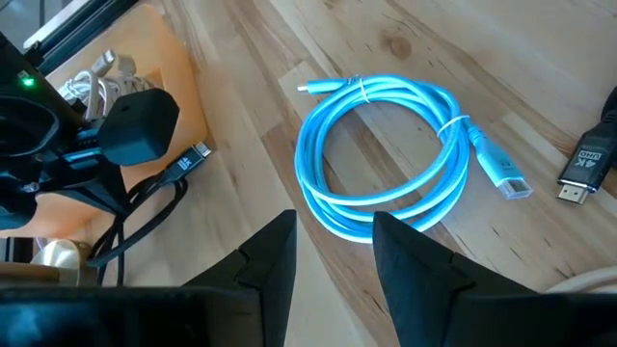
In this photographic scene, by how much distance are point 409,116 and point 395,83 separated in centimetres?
2.9

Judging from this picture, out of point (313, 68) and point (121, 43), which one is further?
point (121, 43)

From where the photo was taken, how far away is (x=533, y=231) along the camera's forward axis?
192 mm

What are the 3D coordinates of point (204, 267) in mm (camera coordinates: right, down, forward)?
(-94, 81, 275)

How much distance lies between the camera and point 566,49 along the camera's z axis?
0.739 ft

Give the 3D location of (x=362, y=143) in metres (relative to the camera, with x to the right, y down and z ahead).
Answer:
(0.044, -0.028, 0.262)

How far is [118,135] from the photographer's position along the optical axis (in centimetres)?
20.5

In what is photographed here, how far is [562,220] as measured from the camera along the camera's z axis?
0.620 feet

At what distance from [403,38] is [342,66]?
0.060m

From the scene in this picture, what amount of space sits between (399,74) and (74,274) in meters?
0.372

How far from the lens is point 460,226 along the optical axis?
0.209 m

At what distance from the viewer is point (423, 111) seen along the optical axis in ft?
0.792

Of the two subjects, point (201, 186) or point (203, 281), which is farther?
point (201, 186)

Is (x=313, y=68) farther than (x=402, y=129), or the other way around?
(x=313, y=68)

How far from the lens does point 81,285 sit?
1.026ft

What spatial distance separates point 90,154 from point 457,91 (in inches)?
11.28

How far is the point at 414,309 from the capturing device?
0.076m

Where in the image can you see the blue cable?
(387, 153)
